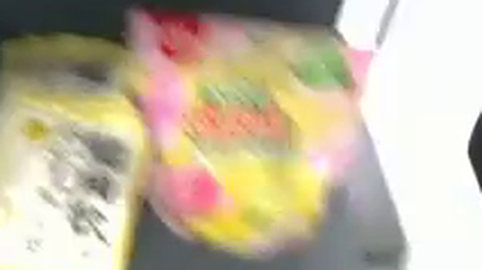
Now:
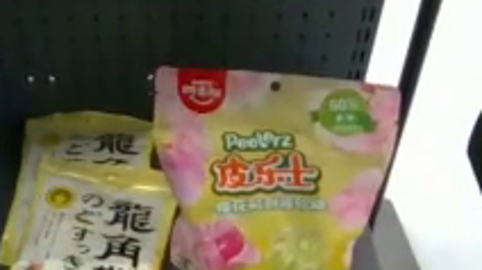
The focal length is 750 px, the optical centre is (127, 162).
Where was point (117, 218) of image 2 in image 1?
[91, 154]
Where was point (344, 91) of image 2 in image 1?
[321, 47]
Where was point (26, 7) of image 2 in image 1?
out of view
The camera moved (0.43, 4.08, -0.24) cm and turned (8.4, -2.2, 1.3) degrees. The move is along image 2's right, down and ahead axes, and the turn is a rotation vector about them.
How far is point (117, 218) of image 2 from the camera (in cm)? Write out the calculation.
Match in image 1: (91, 154)
Lens distortion: small
Corrected for the turn = (91, 154) rotated by (-8.4, 2.2, -1.3) degrees = (121, 265)
Parallax in y = 265 − 218 = 47 px
Pixels from centre = 265 − 162 = 103 px
Depth = (focal length × move down − pixels from centre × move ahead) ÷ parallax = (750 × 4.08 − 103 × (-0.24)) ÷ 47 = (3060 − (-24.72)) ÷ 47 = 3084.72 ÷ 47 = 65.6 cm
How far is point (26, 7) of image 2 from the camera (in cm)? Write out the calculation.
Match in image 1: out of view, so can't triangulate
Depth by eye ≈ 70.0 cm
